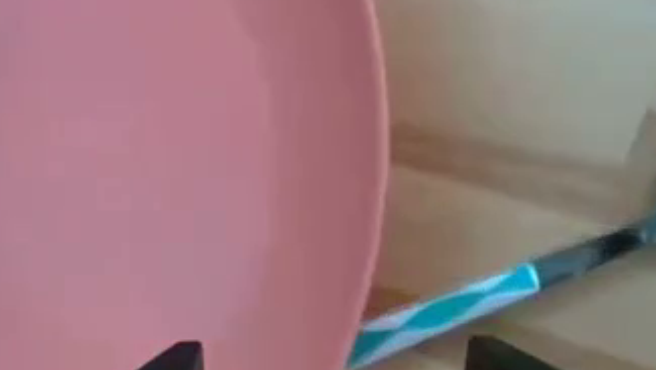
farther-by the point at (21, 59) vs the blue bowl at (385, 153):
not found
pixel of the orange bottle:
no orange bottle in view
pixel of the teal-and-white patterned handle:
(457, 306)
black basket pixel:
no black basket in view
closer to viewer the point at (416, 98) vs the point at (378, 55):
the point at (378, 55)
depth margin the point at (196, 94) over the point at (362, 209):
5.4cm
